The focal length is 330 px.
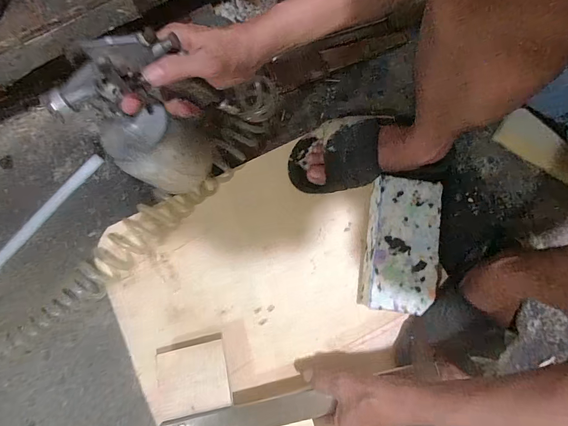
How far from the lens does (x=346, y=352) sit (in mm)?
494

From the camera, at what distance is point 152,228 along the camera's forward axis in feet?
1.698

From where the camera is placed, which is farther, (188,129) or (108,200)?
(108,200)

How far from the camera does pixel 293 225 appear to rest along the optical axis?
0.536m

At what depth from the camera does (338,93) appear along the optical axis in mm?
601

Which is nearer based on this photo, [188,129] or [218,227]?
[188,129]

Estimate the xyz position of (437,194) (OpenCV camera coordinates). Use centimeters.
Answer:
(22.7, -2.8, 48.9)

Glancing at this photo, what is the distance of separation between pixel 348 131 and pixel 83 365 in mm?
520

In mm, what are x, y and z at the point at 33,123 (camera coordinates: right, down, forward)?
(-432, -155, 574)

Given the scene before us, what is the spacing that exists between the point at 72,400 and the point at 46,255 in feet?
0.703

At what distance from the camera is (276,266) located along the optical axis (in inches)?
20.45

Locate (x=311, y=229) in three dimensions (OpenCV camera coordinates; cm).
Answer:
(4.4, 2.5, 53.5)

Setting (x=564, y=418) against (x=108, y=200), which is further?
(x=108, y=200)

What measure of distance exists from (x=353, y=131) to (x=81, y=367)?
52.8 centimetres

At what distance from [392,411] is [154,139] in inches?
15.16

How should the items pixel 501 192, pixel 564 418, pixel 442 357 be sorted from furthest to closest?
pixel 501 192
pixel 442 357
pixel 564 418

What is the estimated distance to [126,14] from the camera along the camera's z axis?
1.507ft

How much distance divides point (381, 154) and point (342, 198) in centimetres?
9.9

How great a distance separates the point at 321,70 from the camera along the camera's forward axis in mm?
596

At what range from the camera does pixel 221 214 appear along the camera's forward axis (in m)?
0.531

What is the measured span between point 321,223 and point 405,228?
0.128 metres

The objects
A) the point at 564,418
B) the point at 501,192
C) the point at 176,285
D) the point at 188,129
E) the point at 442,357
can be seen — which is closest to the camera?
the point at 564,418

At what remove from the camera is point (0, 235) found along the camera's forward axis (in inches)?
21.16
